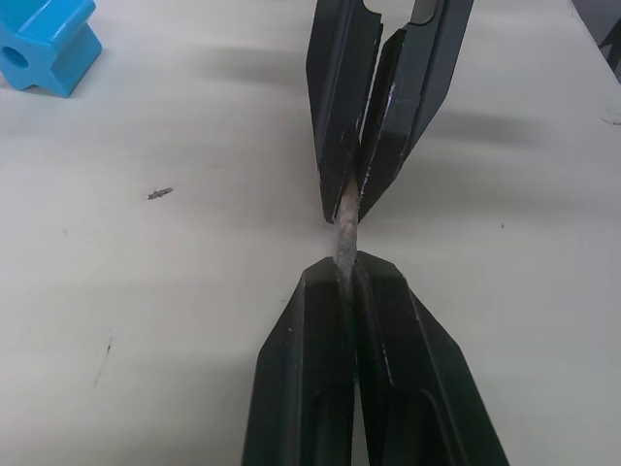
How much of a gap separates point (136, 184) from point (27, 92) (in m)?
0.064

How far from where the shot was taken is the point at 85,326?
95mm

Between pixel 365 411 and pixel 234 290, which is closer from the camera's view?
pixel 365 411

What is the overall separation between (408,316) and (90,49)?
0.495 feet

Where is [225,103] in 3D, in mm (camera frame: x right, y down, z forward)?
(-30, -46, 136)

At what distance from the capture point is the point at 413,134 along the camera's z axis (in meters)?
0.090

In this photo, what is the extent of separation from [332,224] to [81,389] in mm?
74

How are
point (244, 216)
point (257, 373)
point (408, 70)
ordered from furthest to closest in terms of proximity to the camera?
point (244, 216), point (408, 70), point (257, 373)

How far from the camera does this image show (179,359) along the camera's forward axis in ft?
0.299

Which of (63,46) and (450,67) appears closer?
(450,67)

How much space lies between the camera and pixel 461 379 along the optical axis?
2.40 inches

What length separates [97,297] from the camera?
9.9 centimetres

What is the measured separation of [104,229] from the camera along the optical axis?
10.9cm

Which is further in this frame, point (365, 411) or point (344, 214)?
point (344, 214)

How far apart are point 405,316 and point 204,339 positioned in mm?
51

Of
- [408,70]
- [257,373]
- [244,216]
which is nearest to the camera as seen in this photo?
[257,373]

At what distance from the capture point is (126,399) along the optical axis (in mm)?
87

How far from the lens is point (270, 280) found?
0.332 ft

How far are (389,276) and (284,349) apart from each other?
0.085ft

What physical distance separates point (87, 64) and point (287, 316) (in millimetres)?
130

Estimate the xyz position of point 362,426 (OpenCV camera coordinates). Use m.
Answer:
(0.011, 0.041, 0.080)

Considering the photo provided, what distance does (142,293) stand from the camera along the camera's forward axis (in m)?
0.100

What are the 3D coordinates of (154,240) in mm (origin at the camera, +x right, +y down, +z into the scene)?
(-44, 2, 108)
